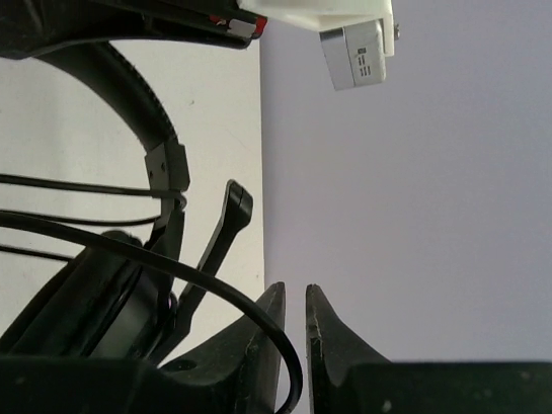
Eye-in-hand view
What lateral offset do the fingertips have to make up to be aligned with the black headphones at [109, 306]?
left: 7.4 cm
